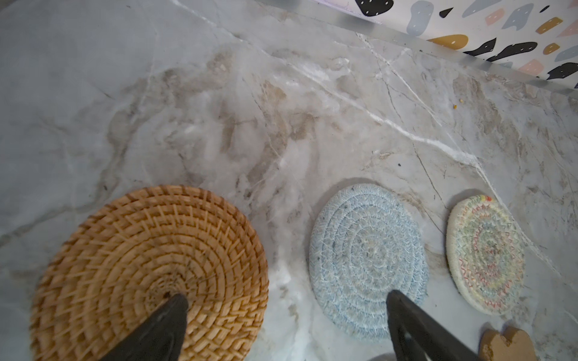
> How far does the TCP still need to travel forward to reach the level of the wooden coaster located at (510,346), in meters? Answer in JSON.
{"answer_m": 0.041}
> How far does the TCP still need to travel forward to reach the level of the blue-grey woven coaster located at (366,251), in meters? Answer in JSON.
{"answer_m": 0.056}
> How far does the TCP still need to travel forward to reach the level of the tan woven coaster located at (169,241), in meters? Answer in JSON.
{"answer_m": 0.027}
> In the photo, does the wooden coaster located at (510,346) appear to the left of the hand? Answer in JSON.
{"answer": false}
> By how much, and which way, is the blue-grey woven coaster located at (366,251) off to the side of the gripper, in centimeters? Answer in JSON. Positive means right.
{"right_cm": 6.3}
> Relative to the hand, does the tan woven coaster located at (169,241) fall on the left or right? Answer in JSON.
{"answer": "left"}
